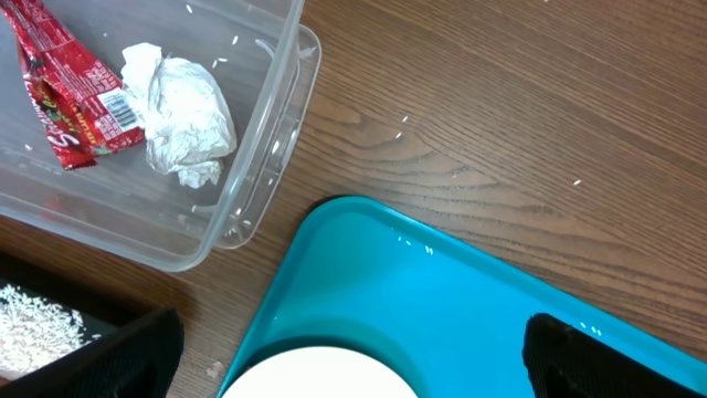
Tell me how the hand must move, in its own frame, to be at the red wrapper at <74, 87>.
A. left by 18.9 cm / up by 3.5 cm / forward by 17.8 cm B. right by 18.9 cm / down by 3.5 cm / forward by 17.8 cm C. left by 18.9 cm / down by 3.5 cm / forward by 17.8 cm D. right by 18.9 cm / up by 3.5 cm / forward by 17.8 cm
A. left by 18.9 cm / up by 3.5 cm / forward by 17.8 cm
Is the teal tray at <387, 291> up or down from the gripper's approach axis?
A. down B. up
A. down
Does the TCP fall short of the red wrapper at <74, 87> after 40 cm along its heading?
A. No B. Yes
A. No
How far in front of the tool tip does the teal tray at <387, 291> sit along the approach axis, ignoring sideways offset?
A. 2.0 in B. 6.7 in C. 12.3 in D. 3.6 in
B. 6.7 in
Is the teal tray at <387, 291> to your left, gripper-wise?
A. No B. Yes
A. No
